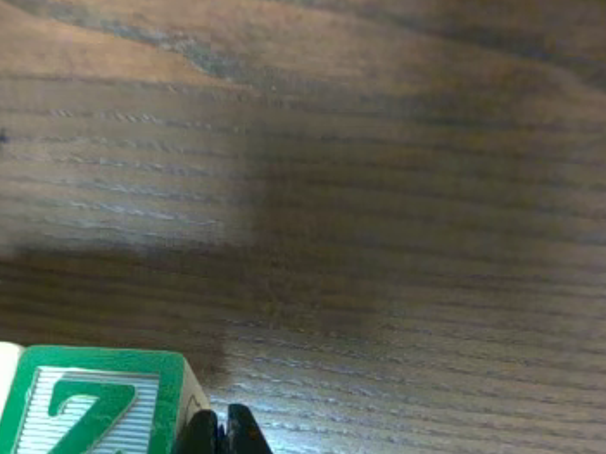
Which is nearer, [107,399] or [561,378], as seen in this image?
[107,399]

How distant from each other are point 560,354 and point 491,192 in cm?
3.9

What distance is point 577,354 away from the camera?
0.13 metres

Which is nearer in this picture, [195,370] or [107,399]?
[107,399]

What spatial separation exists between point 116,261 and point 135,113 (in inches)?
1.40

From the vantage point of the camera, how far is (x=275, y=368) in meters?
0.13

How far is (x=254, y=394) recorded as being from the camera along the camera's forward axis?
129 mm

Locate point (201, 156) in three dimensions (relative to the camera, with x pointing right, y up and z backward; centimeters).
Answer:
(-2.4, 1.7, -13.0)

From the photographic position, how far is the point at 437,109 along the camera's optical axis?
132 mm

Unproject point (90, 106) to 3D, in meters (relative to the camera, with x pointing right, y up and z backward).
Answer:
(-0.051, 0.029, -0.129)

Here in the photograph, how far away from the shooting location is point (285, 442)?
129 mm

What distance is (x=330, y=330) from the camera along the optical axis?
130mm

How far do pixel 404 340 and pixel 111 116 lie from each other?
0.281 feet

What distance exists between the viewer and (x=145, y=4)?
13.0 cm

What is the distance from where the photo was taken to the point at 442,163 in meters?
0.13

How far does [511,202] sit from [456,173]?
0.044 feet

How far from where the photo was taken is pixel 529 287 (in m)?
0.13

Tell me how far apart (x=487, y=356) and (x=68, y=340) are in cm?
9.7

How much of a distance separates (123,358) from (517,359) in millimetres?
88

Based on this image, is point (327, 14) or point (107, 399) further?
point (327, 14)

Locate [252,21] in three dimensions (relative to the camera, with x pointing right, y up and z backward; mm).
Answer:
(-12, 47, -131)
